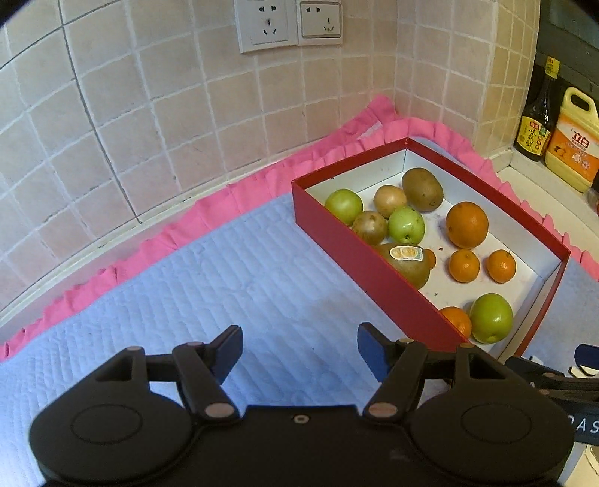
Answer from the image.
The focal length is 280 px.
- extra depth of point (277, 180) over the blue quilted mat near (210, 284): 9.2 cm.
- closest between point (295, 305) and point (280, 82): Point (295, 305).
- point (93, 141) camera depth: 24.6 cm.
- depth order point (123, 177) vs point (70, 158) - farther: Point (123, 177).
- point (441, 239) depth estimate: 32.3 cm.
